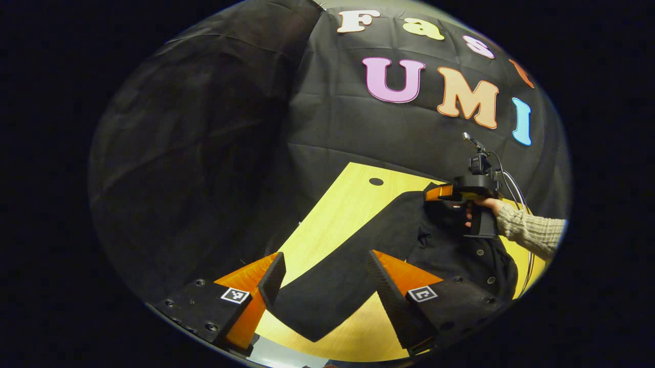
Need the closer of the black booth wall at (358,133) and the wooden table at (348,204) to the camera.
A) the black booth wall
B) the wooden table
B)

Estimate the true distance between the point at (296,196) and the wooden table at (348,204).
A) 65.9 cm
B) 33.2 cm
C) 16.7 cm
A)

Could you estimate how far the point at (392,84) is from the camera?
A) 35.0 cm
B) 57.8 cm
C) 95.5 cm
B)

Which is closest to the camera between the point at (214,98) and the point at (252,278)?
A) the point at (214,98)
B) the point at (252,278)
B)

Distance of the point at (296,196) from the lens?
A) 148.6 cm
B) 102.7 cm
B)

